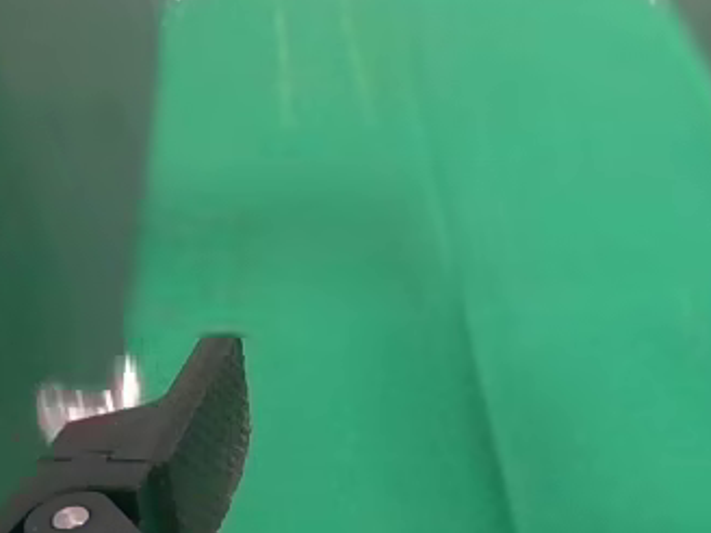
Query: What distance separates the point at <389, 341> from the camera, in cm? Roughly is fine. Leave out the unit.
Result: 75
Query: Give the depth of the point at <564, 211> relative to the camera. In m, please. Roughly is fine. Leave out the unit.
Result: 0.85
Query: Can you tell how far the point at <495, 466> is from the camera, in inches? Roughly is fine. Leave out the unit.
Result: 26
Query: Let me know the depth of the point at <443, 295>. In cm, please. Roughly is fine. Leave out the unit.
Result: 78
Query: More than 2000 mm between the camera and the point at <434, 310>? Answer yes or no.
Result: No
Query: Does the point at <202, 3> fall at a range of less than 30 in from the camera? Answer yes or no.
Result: No
